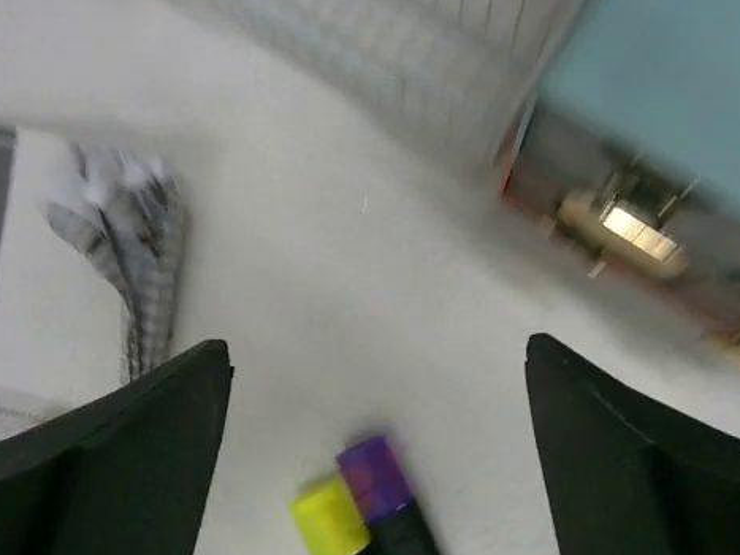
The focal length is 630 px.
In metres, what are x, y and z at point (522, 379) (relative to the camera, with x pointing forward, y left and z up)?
(0.290, -0.071, -0.048)

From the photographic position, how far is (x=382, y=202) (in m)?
0.30

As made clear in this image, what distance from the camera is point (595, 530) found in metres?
0.10

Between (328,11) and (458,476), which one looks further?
(328,11)

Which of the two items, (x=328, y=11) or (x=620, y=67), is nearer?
(x=620, y=67)

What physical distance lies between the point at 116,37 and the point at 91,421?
11.39 inches

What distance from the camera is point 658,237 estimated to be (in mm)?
171

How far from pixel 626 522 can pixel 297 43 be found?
28.5cm

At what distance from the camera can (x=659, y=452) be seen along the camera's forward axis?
0.254 ft

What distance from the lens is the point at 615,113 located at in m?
0.15

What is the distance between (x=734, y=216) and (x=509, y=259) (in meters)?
0.15

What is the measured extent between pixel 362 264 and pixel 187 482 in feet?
0.62

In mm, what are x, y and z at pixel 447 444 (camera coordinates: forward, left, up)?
(293, -37, -78)

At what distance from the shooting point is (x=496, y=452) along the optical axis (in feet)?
0.95

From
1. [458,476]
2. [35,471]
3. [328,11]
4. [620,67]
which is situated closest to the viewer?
[35,471]

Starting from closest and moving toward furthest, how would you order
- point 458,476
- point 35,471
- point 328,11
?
point 35,471 < point 458,476 < point 328,11

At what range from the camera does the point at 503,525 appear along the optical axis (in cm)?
28.8

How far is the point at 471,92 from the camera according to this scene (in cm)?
30.0

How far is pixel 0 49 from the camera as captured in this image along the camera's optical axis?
0.34 meters

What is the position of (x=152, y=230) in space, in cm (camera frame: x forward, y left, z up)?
(27.9, 9.5, 2.1)

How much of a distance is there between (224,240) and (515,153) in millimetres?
162
